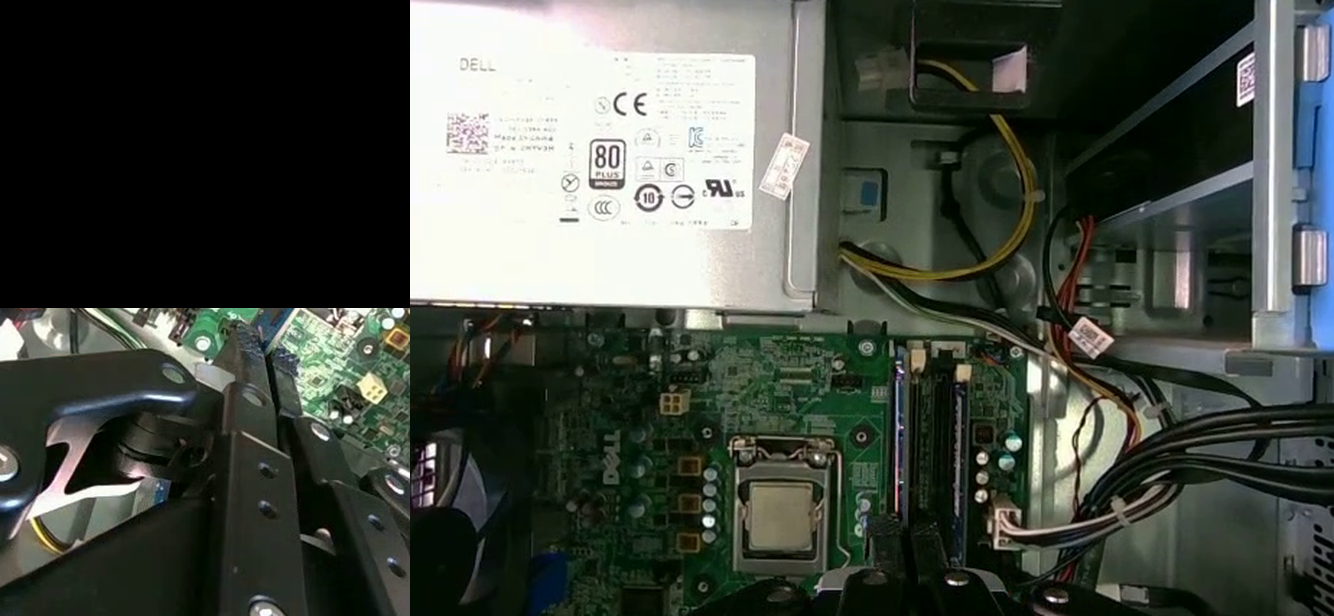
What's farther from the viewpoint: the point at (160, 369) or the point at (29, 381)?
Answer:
The point at (160, 369)
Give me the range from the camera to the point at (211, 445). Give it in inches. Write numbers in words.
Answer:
Four inches
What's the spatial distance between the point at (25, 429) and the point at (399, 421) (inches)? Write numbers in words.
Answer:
Ten inches
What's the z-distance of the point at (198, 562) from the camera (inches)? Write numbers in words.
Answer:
Three inches
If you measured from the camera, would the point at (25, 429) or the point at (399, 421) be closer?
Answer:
The point at (25, 429)
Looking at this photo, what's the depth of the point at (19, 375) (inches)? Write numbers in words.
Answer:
Four inches
